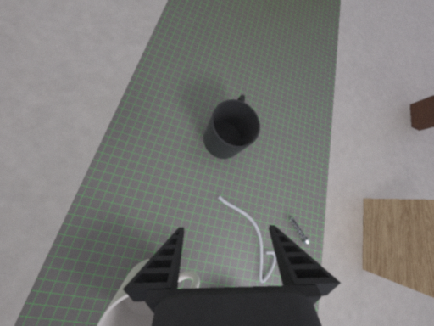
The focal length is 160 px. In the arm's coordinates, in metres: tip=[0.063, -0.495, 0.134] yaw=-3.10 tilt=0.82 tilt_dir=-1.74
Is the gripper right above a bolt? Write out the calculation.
Bolt: at (299, 231)
Going straight down, the gripper lands at: (197, 208)
Error right in the picture ≈ 0.221 m
Error up in the picture ≈ -0.054 m
Picture right, in the arm's axes = (cos(yaw), sin(yaw)) = (cos(-3.10), sin(-3.10)) = (-0.999, -0.042)
Picture up, in the arm's axes = (-sin(yaw), cos(yaw)) = (0.042, -0.999)
Move = error right × picture right + error up × picture up = 0.221 × (-0.999, -0.042) + (-0.054) × (0.042, -0.999) = (-0.223, 0.045) m
Target = tip + move = (0.063, -0.495) + (-0.223, 0.045) = (-0.160, -0.450) m
Length of the move = √((-0.223)² + 0.045²) = 0.227 m
Lined up (within 0.02 m)? 0.227 ≥ 0.02, so no
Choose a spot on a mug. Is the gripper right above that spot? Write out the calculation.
Mug: at (231, 128)
Going straight down, the gripper lands at: (197, 208)
Error right in the picture ≈ 0.076 m
Error up in the picture ≈ 0.174 m
Picture right, in the arm's axes = (cos(yaw), sin(yaw)) = (cos(-3.10), sin(-3.10)) = (-0.999, -0.042)
Picture up, in the arm's axes = (-sin(yaw), cos(yaw)) = (0.042, -0.999)
Move = error right × picture right + error up × picture up = 0.076 × (-0.999, -0.042) + 0.174 × (0.042, -0.999) = (-0.069, -0.177) m
Target = tip + move = (0.063, -0.495) + (-0.069, -0.177) = (-0.006, -0.672) m
Length of the move = √((-0.069)² + (-0.177)²) = 0.190 m
Lined up (within 0.02 m)? 0.190 ≥ 0.02, so no
